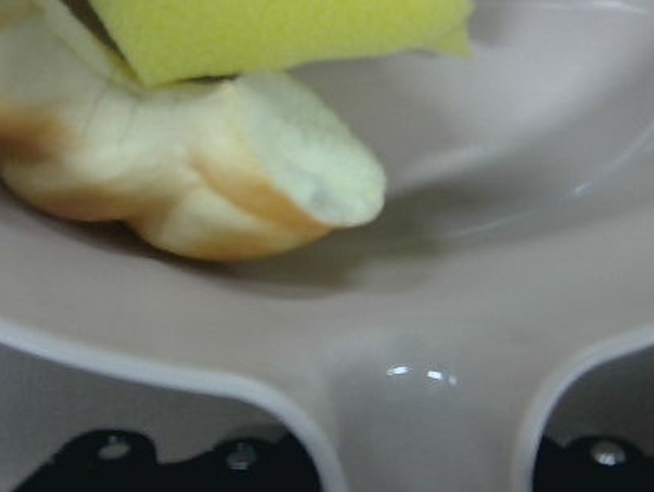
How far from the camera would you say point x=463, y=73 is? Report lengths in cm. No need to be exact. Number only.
17
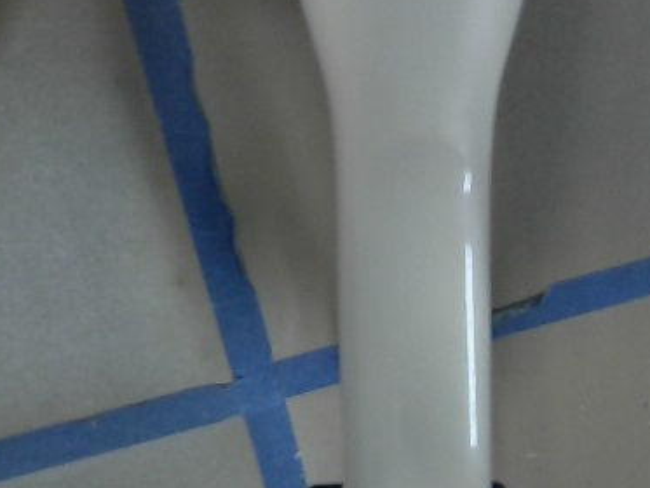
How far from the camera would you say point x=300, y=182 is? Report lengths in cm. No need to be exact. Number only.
17
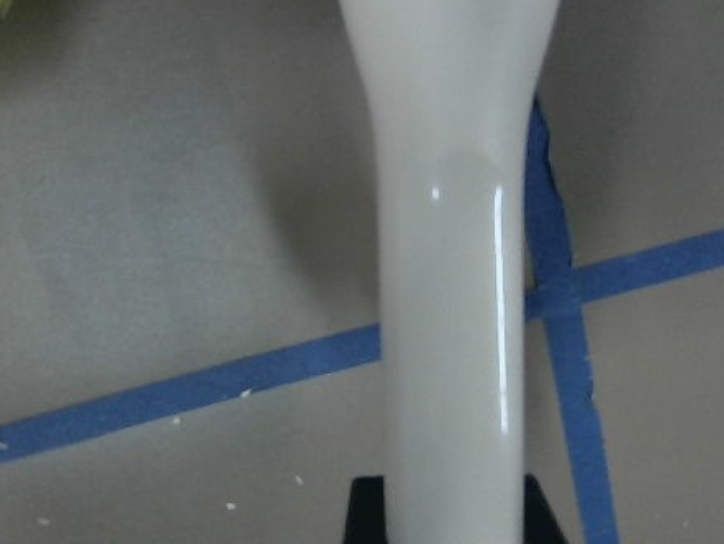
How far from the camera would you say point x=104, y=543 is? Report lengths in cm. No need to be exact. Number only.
20
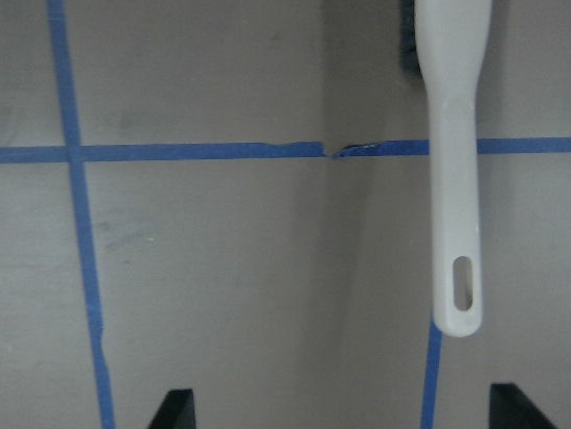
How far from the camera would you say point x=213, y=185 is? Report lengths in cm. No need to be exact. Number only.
31
